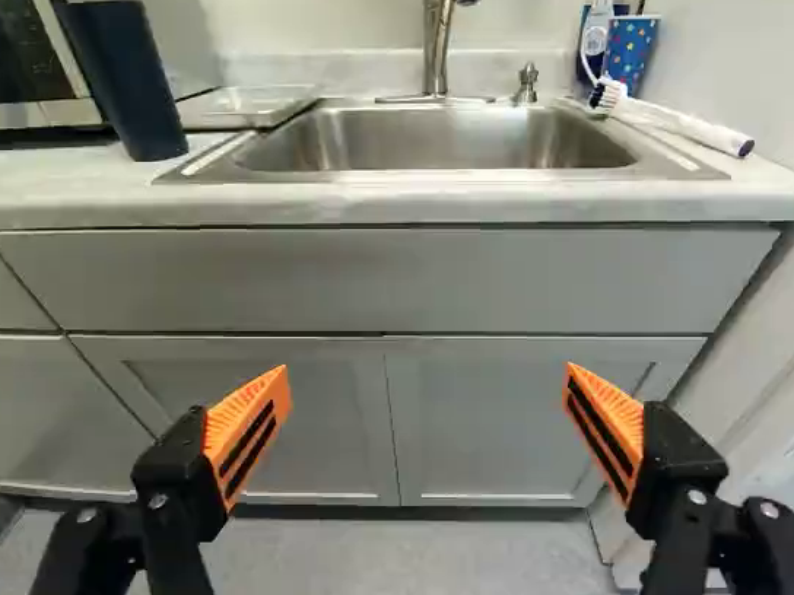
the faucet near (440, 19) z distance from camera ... 0.628m
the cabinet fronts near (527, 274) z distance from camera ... 0.399m
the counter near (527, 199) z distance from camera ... 0.359m
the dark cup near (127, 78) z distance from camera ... 0.398m
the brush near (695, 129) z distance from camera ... 0.470m
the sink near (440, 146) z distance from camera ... 0.759m
